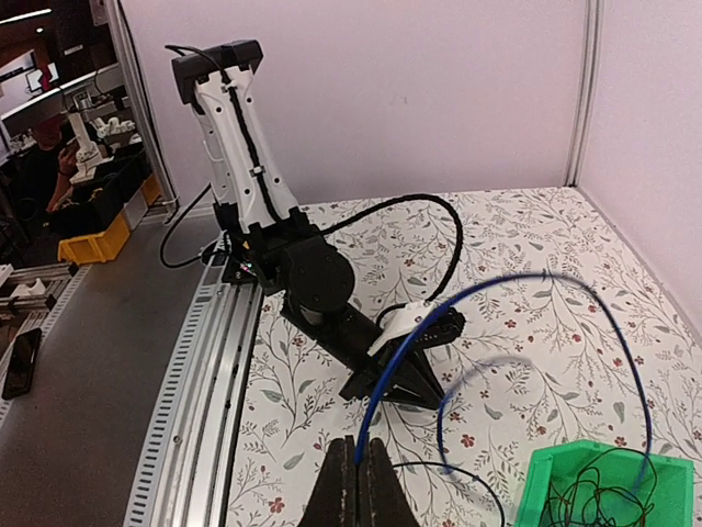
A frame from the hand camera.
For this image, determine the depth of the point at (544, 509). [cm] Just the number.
29.7
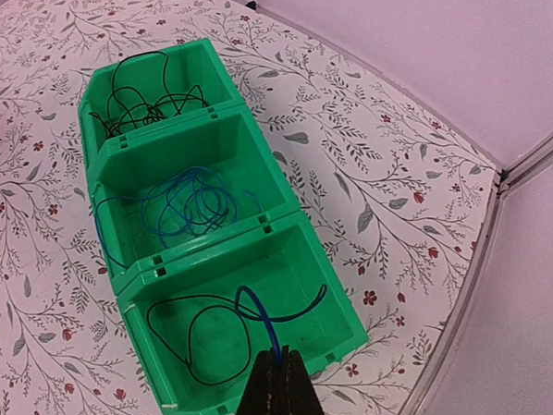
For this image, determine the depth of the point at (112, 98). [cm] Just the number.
32.5
